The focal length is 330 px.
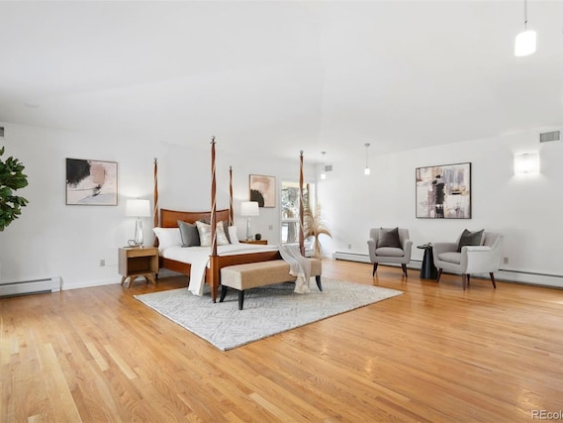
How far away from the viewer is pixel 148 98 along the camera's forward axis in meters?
3.81

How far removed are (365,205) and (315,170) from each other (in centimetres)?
183

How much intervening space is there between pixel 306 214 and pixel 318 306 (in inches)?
183

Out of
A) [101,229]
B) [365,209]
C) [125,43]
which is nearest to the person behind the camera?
[125,43]

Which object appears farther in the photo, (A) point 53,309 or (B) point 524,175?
(B) point 524,175

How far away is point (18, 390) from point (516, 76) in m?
4.90

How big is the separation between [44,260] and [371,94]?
5118 mm

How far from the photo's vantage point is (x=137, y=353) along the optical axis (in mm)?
2680

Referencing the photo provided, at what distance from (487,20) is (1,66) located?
4.02m

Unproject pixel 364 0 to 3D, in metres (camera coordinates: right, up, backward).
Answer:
(0.54, 1.36, -2.14)

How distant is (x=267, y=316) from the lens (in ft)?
11.9

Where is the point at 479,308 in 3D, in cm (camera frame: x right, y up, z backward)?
(235, -115, -394)

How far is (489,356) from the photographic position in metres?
2.61

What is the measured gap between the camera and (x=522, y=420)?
1808 mm

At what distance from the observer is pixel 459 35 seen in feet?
8.38

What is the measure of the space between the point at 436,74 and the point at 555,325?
2769mm

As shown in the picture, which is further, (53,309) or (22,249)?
(22,249)

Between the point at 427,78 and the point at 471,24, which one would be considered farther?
the point at 427,78

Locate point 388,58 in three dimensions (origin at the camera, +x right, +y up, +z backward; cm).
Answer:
(95, 135, -294)

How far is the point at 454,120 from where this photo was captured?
484cm

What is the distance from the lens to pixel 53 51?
2689 mm

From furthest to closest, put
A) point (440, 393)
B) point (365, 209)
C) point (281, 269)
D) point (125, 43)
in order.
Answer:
point (365, 209) > point (281, 269) > point (125, 43) > point (440, 393)

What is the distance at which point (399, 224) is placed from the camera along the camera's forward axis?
281 inches
